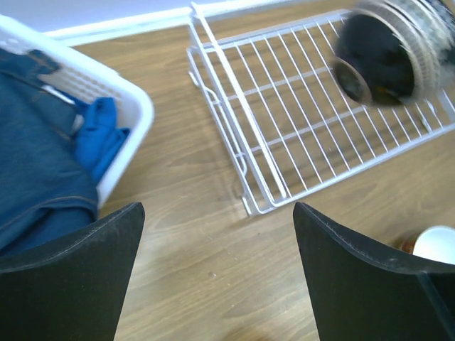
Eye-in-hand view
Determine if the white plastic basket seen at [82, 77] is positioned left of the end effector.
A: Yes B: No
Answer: A
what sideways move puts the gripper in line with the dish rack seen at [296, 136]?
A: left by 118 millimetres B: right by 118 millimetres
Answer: B
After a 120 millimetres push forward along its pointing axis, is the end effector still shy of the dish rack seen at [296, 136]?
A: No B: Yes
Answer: B
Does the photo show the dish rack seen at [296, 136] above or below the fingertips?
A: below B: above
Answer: B
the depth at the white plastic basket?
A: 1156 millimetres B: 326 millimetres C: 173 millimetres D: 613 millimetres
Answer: B
